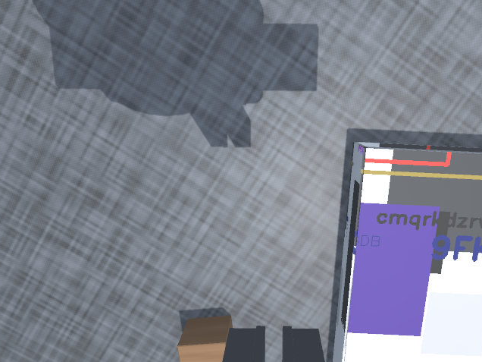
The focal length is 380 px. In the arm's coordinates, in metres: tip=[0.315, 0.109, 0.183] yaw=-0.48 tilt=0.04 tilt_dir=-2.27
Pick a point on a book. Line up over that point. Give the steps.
Book: at (467, 257)
Where the gripper would land: (276, 199)
Offset right in the picture ≈ 0.088 m
Offset up in the picture ≈ -0.020 m
Picture right, in the arm's axes = (cos(yaw), sin(yaw)) = (cos(-0.48), sin(-0.48)) = (0.887, -0.462)
Picture up, in the arm's axes = (-sin(yaw), cos(yaw)) = (0.462, 0.887)
Move = offset right × picture right + offset up × picture up = 0.088 × (0.887, -0.462) + (-0.020) × (0.462, 0.887) = (0.069, -0.058) m
Goal = tip + move = (0.315, 0.109) + (0.069, -0.058) = (0.384, 0.051) m
Distance to move = √(0.069² + (-0.058)²) = 0.090 m
Lined up before moving (within 0.02 m)? 0.090 ≥ 0.02, so no
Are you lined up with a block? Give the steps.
Block: at (204, 340)
Where the gripper would land: (276, 199)
Offset right in the picture ≈ -0.036 m
Offset up in the picture ≈ -0.068 m
Picture right, in the arm's axes = (cos(yaw), sin(yaw)) = (cos(-0.48), sin(-0.48)) = (0.887, -0.462)
Picture up, in the arm's axes = (-sin(yaw), cos(yaw)) = (0.462, 0.887)
Move = offset right × picture right + offset up × picture up = -0.036 × (0.887, -0.462) + (-0.068) × (0.462, 0.887) = (-0.063, -0.044) m
Goal = tip + move = (0.315, 0.109) + (-0.063, -0.044) = (0.252, 0.065) m
Distance to move = √((-0.063)² + (-0.044)²) = 0.077 m
Lined up (within 0.02 m)? 0.077 ≥ 0.02, so no
